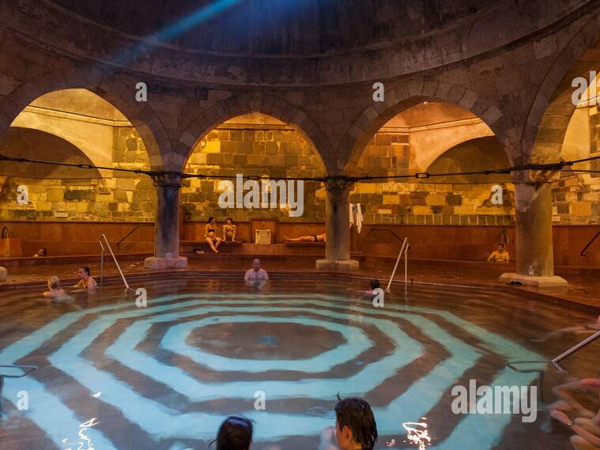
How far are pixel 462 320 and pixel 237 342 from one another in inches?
131

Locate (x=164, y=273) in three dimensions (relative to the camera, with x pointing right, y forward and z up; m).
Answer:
(-3.16, 10.47, -1.12)

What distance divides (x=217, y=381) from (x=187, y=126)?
831 centimetres

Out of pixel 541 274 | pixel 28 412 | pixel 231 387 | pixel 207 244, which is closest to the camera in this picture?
pixel 28 412

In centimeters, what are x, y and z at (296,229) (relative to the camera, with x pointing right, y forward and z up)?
(-17, 1620, -17)

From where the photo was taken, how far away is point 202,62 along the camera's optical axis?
1129 cm

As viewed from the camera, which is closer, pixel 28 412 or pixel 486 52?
pixel 28 412

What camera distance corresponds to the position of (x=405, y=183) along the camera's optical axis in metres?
16.9

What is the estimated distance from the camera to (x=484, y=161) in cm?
1774

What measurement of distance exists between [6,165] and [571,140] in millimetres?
18020

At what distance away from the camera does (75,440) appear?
2.88m

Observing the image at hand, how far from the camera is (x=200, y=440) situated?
308cm

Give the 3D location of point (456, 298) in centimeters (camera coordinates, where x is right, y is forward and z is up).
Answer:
(277, 858, -133)

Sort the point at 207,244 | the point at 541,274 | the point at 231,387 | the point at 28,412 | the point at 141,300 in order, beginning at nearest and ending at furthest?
the point at 28,412 < the point at 231,387 < the point at 141,300 < the point at 541,274 < the point at 207,244

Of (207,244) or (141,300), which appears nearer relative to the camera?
(141,300)

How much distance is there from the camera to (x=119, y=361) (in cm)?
458

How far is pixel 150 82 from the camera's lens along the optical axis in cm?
1082

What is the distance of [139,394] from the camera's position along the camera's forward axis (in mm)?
3799

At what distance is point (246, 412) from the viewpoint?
140 inches

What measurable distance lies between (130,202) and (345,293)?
33.6 ft

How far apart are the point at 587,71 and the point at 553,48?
705mm

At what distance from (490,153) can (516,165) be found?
8.67m

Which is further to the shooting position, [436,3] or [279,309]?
[436,3]
